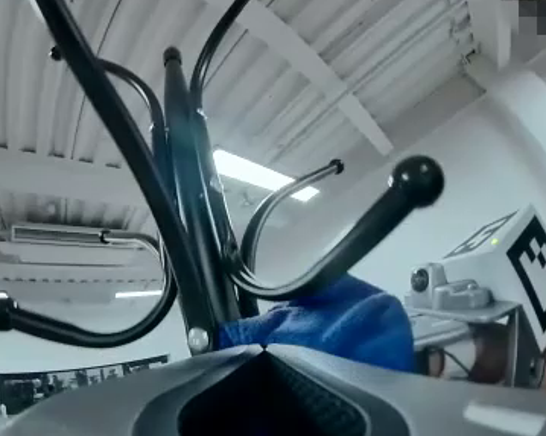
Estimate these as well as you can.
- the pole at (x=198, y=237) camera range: 14.9 cm
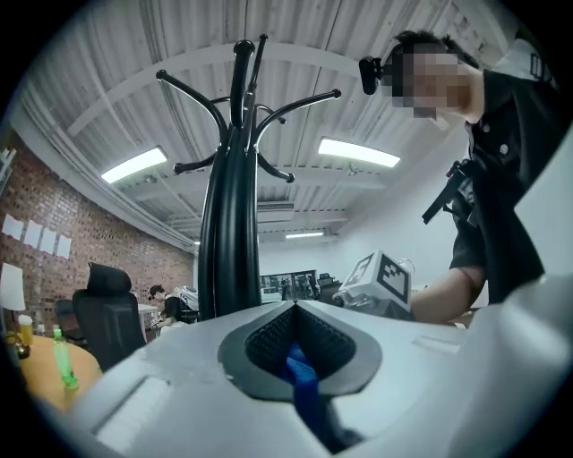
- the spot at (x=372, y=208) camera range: 305.4 cm
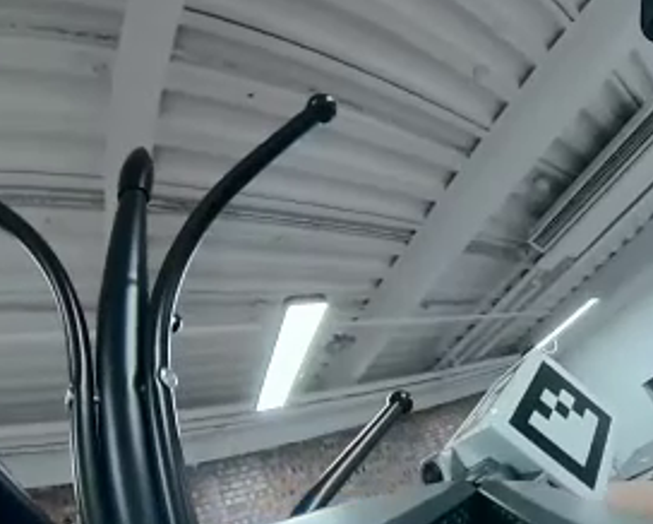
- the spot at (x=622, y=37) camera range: 119.1 cm
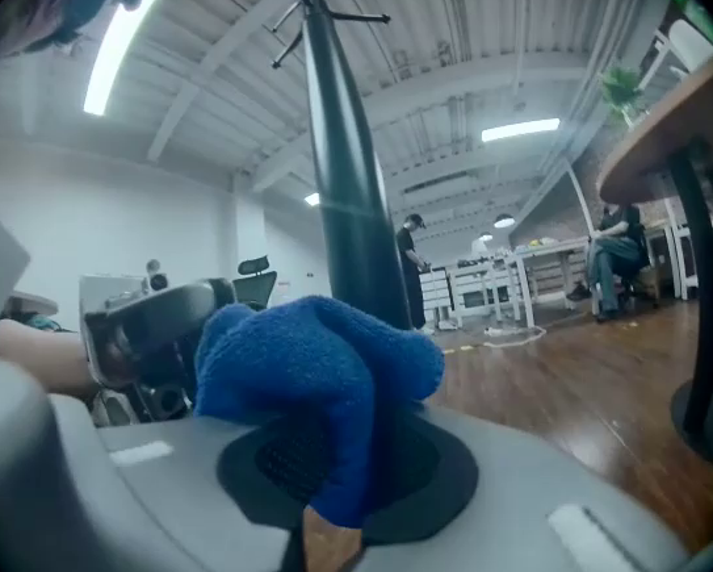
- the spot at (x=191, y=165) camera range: 211.3 cm
